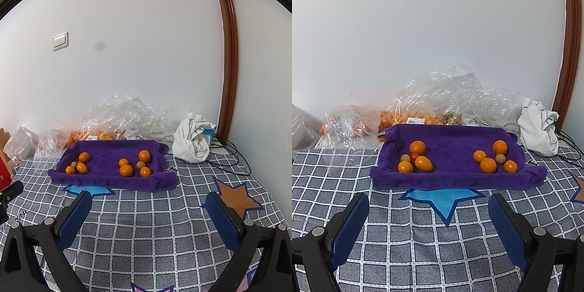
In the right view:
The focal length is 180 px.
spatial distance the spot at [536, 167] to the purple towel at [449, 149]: 23.3 cm
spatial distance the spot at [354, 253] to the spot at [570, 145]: 77.4 cm
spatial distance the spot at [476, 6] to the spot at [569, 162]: 60.4 cm
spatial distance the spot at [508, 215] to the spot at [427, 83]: 53.6 cm
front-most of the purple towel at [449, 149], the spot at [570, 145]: The purple towel at [449, 149]
